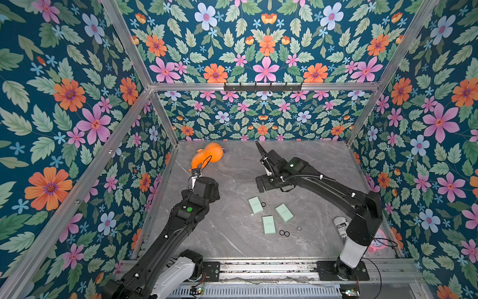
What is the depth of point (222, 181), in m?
1.047
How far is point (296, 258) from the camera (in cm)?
80.5
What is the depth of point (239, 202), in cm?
95.7
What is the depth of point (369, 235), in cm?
45.6
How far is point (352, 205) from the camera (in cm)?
46.5
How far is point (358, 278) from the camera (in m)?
0.732
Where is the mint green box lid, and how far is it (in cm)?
(268, 225), 85.6 cm
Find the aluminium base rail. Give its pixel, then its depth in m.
(294, 273), 0.757 m
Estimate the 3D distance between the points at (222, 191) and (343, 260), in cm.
62.7
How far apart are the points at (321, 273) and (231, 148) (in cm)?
81.0
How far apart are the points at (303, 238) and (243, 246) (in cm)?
27.6
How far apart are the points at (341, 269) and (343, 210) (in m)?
0.317
